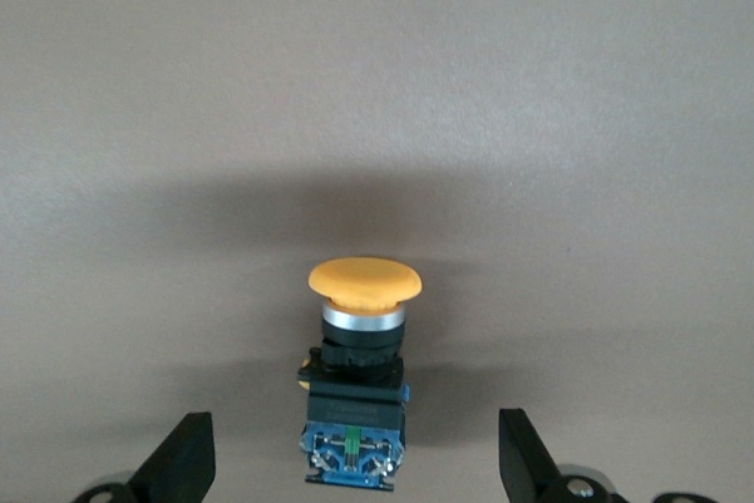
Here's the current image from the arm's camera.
Operator question: how far should I jog the arm left/right and up/down to center on the button at 360,353 in cm? Leave out the unit. Use signs: + is right and up.
Answer: 0.1, 2.0
Distance from the jaw tips to the button at 360,353 along the approach axis in cm? Leave out the unit.
Answer: 0.9
